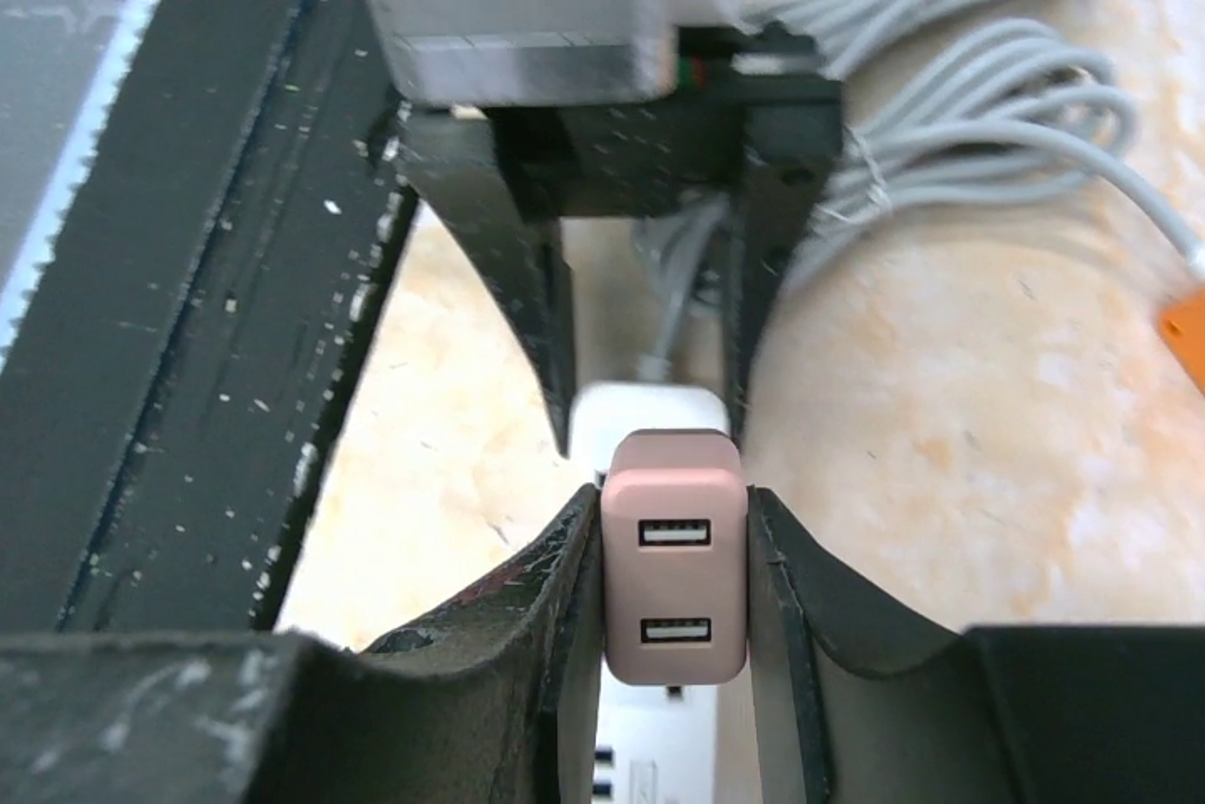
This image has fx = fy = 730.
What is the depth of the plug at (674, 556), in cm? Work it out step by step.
Actual size ≈ 4.6 cm
Opposite edges: (674, 431), (674, 684)
Apparent size = 684 - 431 = 253 px
Distance = focal length × actual size / apparent size = 730 × 4.6 / 253 = 13.3 cm
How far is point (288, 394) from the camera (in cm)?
26.0
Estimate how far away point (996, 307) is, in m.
0.268
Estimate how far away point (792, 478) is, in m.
0.258
